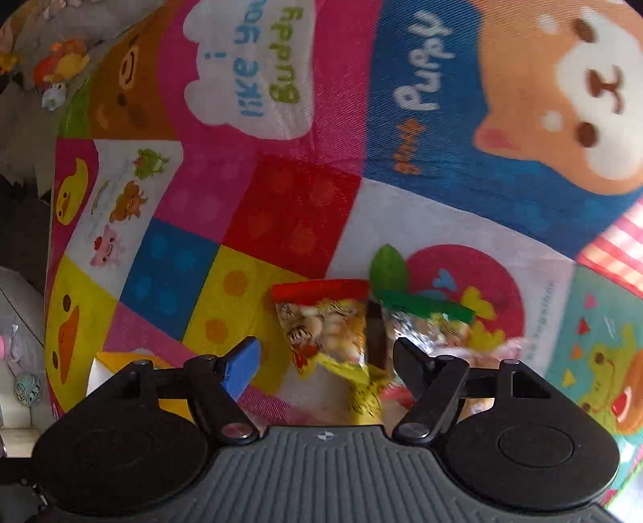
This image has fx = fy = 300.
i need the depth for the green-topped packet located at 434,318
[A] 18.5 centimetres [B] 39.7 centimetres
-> [A] 18.5 centimetres
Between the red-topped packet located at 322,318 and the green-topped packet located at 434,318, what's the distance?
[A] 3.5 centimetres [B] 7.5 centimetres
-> [B] 7.5 centimetres
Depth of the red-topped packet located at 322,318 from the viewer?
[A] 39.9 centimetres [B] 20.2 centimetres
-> [B] 20.2 centimetres
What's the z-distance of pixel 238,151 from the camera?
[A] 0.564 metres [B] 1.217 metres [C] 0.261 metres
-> [C] 0.261 metres
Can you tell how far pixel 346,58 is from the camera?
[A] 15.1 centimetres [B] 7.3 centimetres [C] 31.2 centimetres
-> [A] 15.1 centimetres
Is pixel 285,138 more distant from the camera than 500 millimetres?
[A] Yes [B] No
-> [B] No
